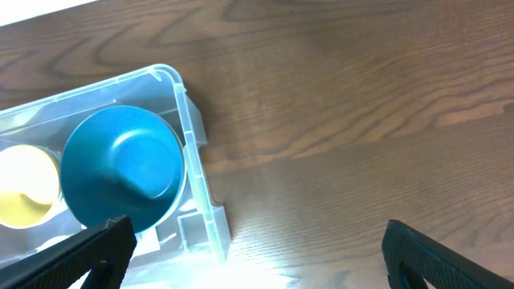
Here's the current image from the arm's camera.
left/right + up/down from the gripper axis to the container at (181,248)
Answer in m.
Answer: Left 0.119 m and down 0.252 m
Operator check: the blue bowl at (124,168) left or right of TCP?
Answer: Left
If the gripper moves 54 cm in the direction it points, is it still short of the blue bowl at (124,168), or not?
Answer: No
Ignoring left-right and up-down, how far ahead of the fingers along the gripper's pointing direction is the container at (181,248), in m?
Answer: 0.234 m
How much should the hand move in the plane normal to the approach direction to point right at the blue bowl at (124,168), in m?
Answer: Left 0.201 m and down 0.128 m
